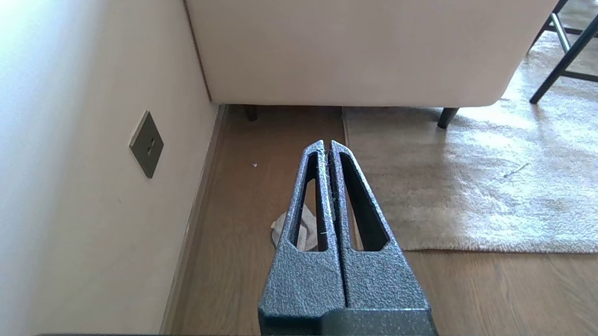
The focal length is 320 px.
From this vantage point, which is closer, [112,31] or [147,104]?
[112,31]

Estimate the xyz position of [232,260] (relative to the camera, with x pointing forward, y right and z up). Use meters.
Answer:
(0.789, -0.163, -0.227)

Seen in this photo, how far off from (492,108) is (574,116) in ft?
0.921

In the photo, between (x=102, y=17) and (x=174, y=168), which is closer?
(x=102, y=17)

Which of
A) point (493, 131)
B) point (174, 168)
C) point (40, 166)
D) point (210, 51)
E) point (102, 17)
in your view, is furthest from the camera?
point (493, 131)

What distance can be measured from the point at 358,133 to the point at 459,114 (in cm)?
37.6

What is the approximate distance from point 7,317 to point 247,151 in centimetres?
76.0

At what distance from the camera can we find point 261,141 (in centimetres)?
104.0

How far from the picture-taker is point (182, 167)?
720mm

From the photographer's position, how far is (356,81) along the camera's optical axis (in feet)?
2.870

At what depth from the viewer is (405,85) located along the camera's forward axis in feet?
2.898

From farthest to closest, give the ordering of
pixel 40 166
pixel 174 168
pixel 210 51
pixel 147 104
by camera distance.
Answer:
1. pixel 210 51
2. pixel 174 168
3. pixel 147 104
4. pixel 40 166

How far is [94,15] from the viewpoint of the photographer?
0.399 meters

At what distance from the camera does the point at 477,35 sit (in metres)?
0.771

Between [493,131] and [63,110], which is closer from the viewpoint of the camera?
[63,110]

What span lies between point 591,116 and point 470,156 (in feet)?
1.745

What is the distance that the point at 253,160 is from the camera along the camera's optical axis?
0.991 metres

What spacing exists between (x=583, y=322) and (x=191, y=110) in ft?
3.300

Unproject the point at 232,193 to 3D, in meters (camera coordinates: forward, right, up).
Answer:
(0.912, -0.188, -0.072)

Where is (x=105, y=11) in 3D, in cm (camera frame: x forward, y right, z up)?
(42.3, -25.3, 20.5)

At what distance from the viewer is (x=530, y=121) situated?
1.110m

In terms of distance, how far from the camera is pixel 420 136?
105.3 cm

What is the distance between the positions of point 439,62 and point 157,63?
26.20 inches
